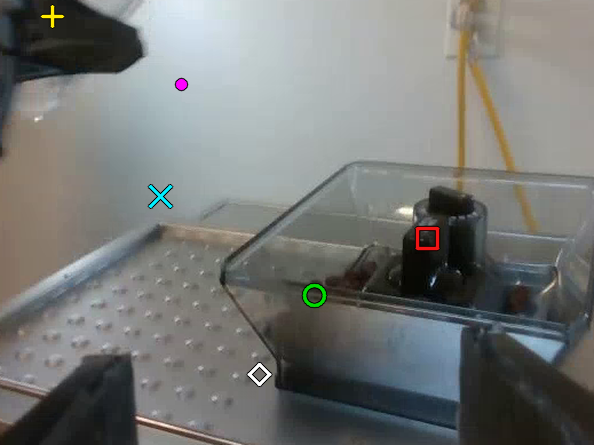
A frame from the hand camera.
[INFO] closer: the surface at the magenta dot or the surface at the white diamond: surface at the white diamond
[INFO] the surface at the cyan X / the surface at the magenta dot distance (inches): 8.7
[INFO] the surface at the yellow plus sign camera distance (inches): 8.9
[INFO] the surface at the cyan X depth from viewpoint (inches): 52.2
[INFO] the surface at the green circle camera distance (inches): 10.1
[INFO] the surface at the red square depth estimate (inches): 11.3
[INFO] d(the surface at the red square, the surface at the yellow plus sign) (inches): 6.4
